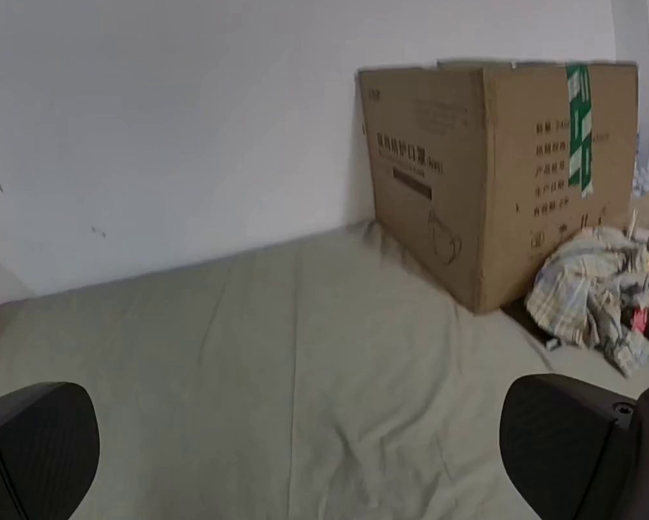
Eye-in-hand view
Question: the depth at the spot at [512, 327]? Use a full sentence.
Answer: In camera coordinates, the spot at [512, 327] has a depth of 69.5 cm.

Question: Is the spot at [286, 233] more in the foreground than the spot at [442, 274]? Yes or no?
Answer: no

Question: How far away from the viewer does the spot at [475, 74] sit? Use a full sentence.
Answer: The spot at [475, 74] has a depth from the camera of 53.7 cm.

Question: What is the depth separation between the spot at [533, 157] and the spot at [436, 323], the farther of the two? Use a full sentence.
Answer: Measured from the camera, the spot at [436, 323] sits behind the spot at [533, 157] by 14.3 cm.

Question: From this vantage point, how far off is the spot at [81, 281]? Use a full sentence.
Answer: Measured from the camera, the spot at [81, 281] is 110.0 cm away.

